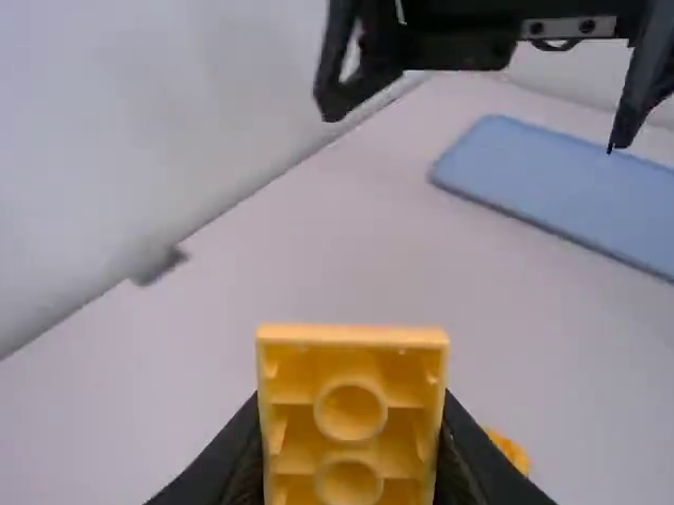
> What distance is the surface at (270, 151) from the camera at?
620 millimetres
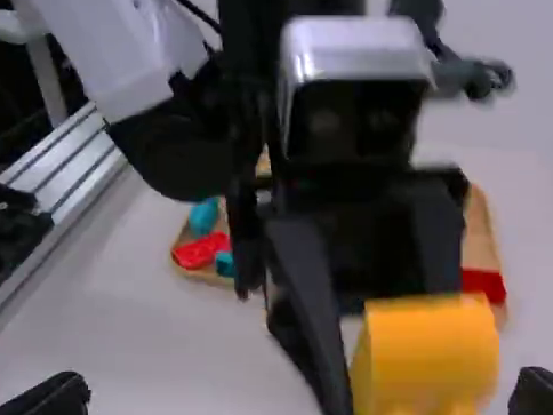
> What distance is the held block at (430, 364) from the camera at?
103 millimetres
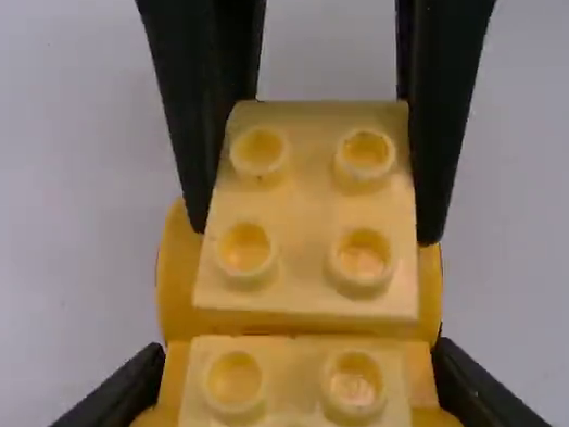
> What distance is the four-stud block at (308, 218) from the camera at?
65 millimetres
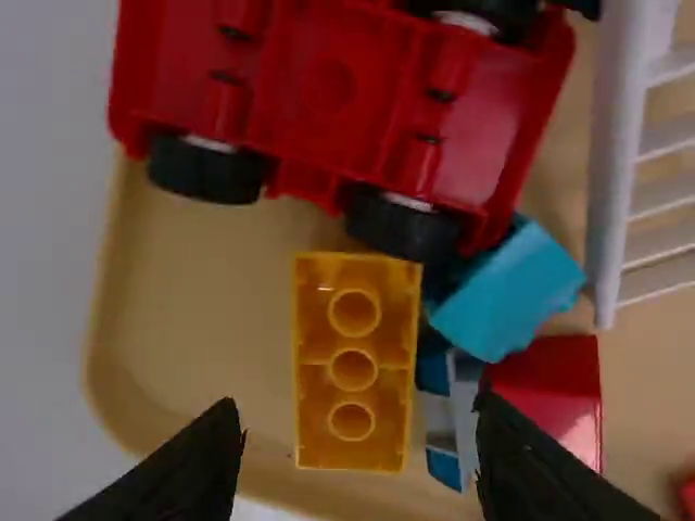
> What distance is the surface at (311, 427) from the camera at?
122 millimetres
